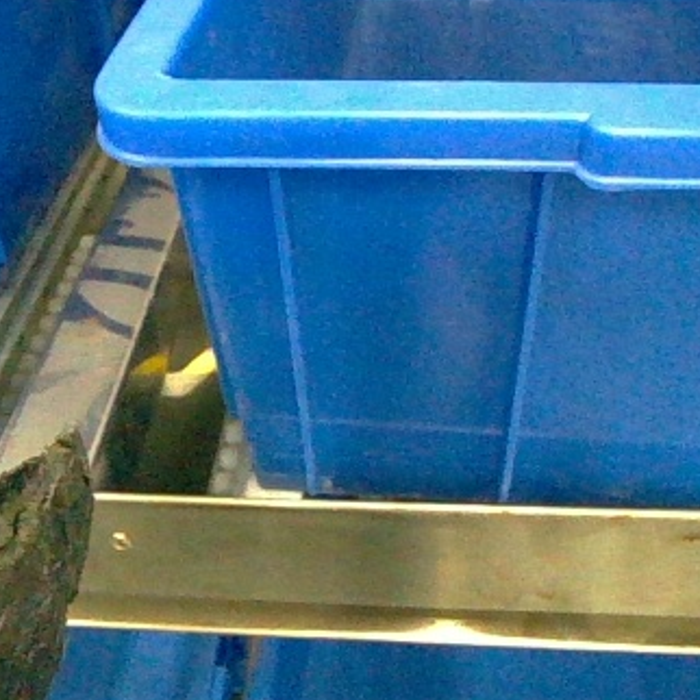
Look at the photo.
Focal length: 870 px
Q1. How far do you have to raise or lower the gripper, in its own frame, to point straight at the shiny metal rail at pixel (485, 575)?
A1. It's 5.9 inches down in the gripper's frame.

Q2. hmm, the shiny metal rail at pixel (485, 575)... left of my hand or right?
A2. The shiny metal rail at pixel (485, 575)? right.

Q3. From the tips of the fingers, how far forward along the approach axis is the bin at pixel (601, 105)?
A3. I'd say 4.1 inches.

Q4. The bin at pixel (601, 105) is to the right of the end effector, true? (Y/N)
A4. Y.

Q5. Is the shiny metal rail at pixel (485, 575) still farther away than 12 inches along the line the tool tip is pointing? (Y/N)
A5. N.

